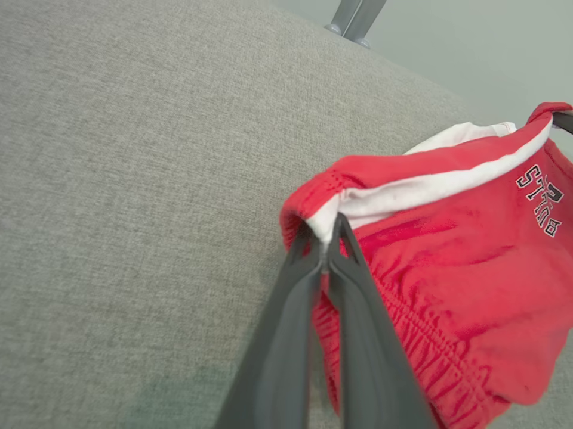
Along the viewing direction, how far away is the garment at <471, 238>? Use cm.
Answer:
18.4 cm
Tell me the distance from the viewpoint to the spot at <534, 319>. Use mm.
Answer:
168 mm
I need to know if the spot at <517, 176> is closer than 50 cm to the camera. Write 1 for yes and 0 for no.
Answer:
1
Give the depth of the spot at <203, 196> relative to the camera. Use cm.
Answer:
14.6 cm
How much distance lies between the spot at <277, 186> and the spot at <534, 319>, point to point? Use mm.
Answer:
182 mm
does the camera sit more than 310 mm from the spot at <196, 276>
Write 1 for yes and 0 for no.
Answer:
0
